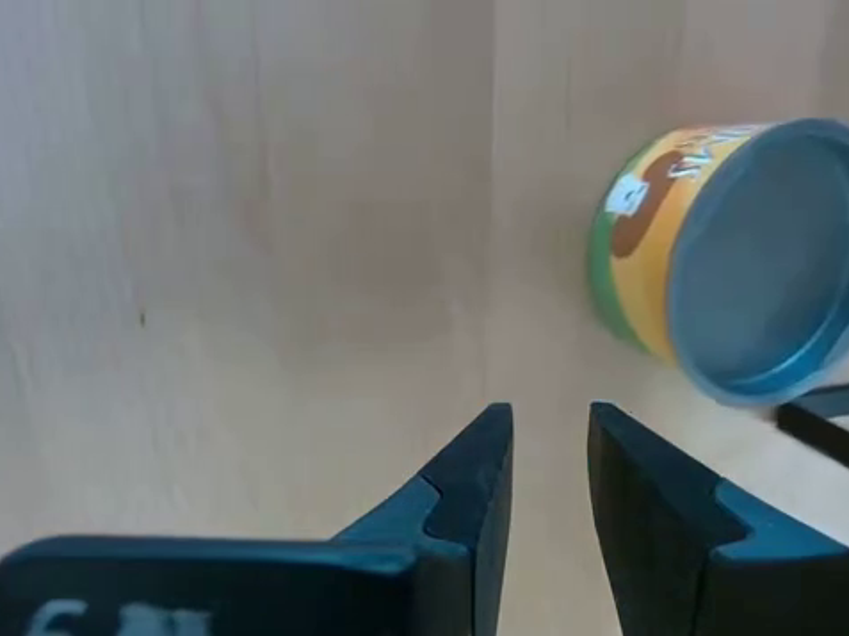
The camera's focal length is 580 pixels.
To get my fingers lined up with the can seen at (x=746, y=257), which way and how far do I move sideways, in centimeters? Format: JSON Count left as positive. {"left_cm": -4.7}
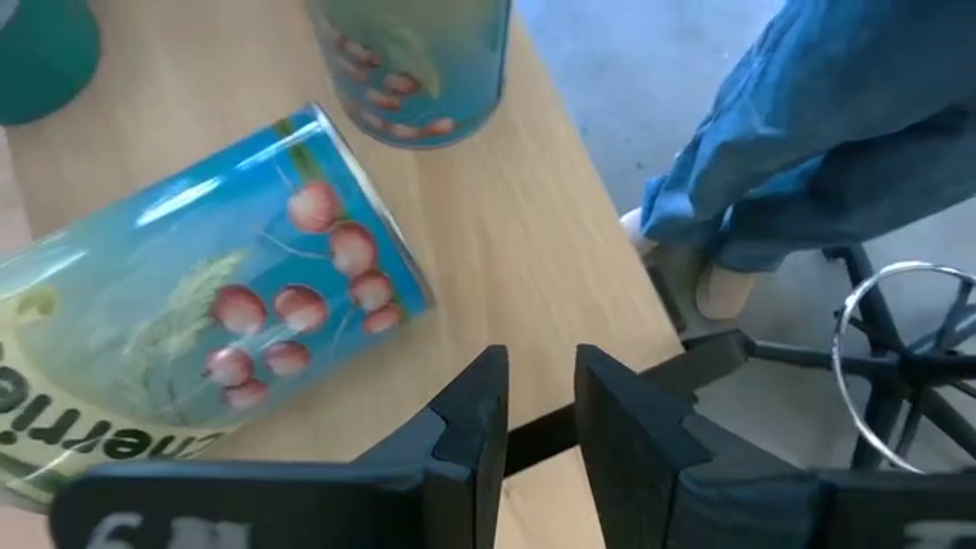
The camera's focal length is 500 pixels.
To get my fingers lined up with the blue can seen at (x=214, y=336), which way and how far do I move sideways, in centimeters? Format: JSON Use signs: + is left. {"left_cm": 7.4}
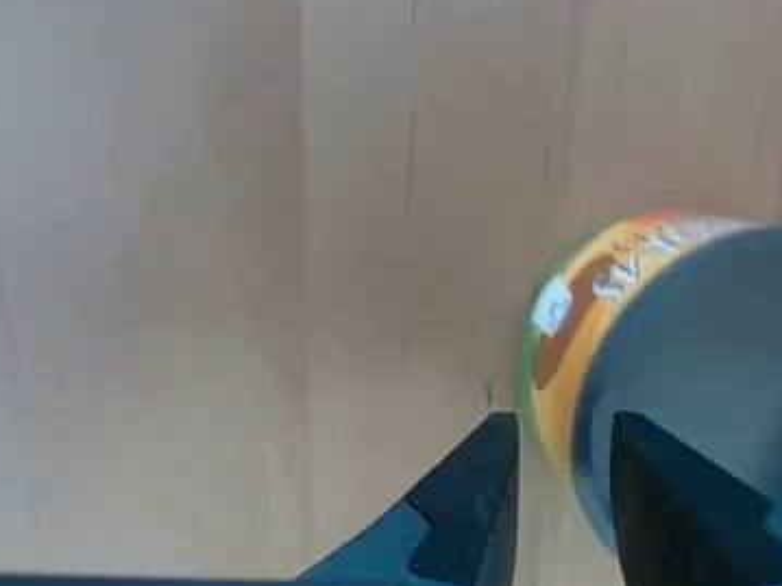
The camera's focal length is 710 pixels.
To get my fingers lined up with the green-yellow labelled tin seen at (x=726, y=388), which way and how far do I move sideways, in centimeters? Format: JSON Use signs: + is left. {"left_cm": -3.5}
